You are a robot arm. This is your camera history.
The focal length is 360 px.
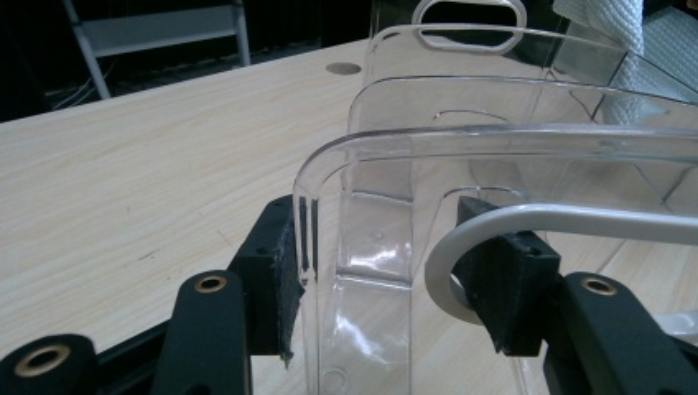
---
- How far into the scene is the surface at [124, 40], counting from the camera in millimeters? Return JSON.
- {"estimate_mm": 1666}
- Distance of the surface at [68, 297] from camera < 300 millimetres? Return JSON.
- {"estimate": true}
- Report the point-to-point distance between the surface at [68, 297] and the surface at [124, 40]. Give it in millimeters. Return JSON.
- {"estimate_mm": 1893}
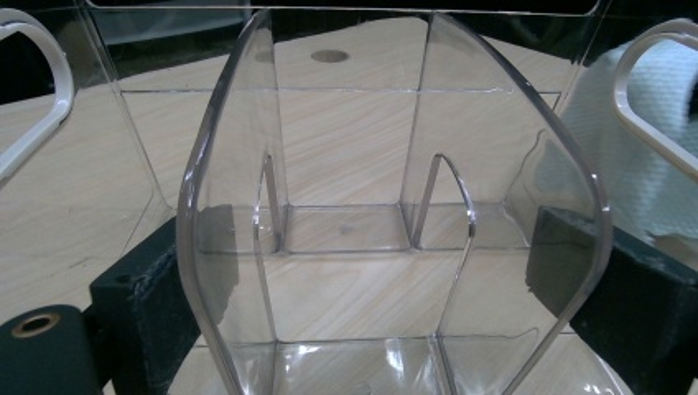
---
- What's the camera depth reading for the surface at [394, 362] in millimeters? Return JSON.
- {"estimate_mm": 169}
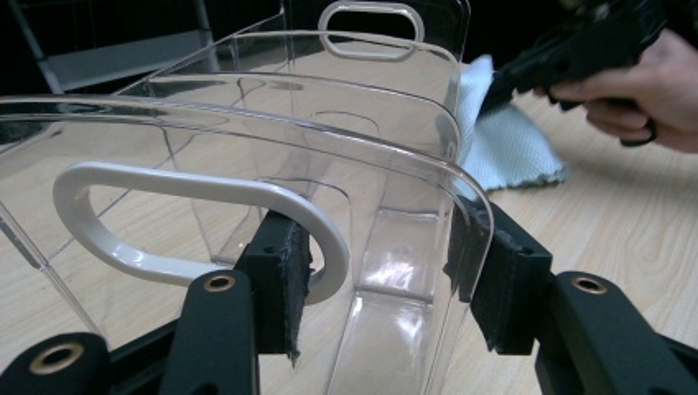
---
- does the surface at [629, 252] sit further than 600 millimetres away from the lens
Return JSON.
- {"estimate": false}
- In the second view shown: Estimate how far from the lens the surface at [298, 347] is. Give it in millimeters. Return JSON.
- {"estimate_mm": 174}
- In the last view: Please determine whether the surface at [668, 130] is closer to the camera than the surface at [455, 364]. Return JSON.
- {"estimate": false}
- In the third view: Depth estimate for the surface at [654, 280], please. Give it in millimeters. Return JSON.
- {"estimate_mm": 226}
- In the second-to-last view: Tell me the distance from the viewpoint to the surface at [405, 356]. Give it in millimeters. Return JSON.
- {"estimate_mm": 172}
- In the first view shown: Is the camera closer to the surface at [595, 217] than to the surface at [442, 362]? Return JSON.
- {"estimate": true}
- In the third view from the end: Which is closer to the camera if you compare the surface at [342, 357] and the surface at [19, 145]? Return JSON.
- {"estimate": "surface at [342, 357]"}
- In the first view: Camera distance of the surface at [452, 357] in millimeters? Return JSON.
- {"estimate_mm": 184}
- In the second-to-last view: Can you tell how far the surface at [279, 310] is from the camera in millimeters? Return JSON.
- {"estimate_mm": 189}
